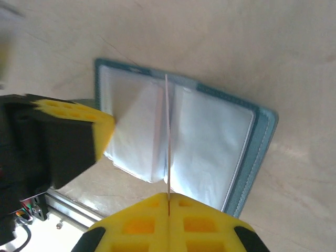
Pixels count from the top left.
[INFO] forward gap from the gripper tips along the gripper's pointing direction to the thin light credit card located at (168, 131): 0.08 m.
